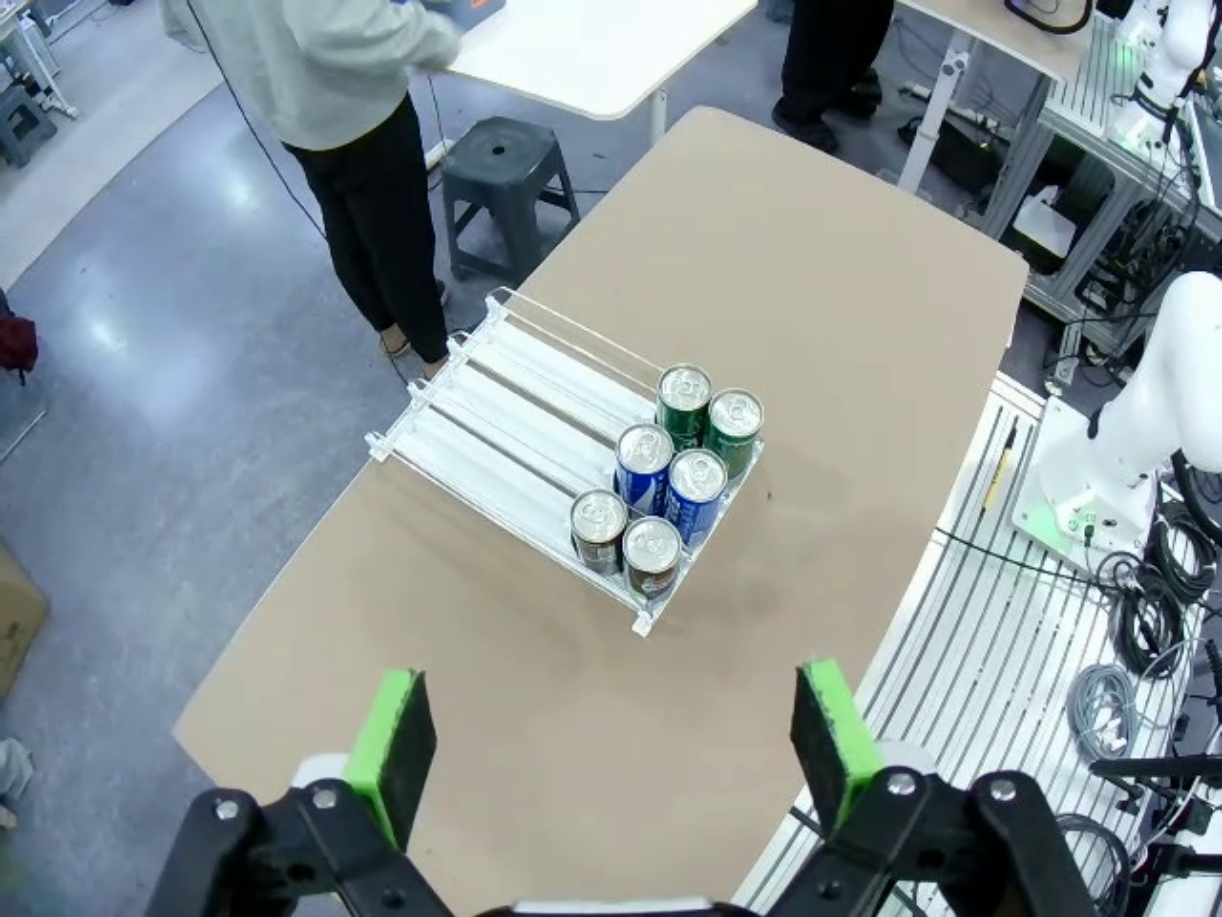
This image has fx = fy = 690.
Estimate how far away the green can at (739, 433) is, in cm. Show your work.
True span ≈ 4.6 cm
Opposite edges: (708, 430), (757, 436)
Apparent span = sqrt((757 - 708)^2 + (436 - 430)^2) = 49 px
Distance from the camera = focal length * true span / apparent span = 690 * 4.6 / 49 = 64.8 cm
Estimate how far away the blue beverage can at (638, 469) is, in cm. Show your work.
True span ≈ 4.3 cm
Opposite edges: (617, 469), (665, 469)
Apparent span = 665 - 617 = 48 px
Distance from the camera = focal length * true span / apparent span = 690 * 4.3 / 48 = 61.8 cm
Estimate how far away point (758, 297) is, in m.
0.858
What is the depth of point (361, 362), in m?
1.900
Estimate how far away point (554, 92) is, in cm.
105.4
